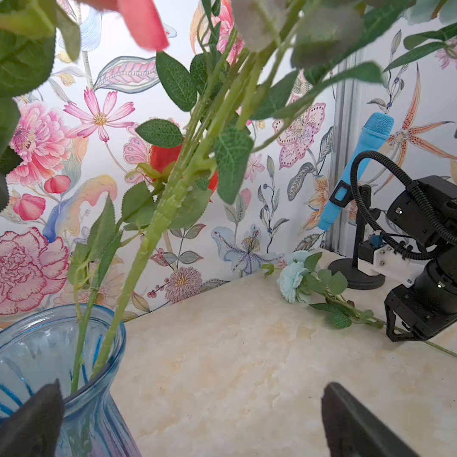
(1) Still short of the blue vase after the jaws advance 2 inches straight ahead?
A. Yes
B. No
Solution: A
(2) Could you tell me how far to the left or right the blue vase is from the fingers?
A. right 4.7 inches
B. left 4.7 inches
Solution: B
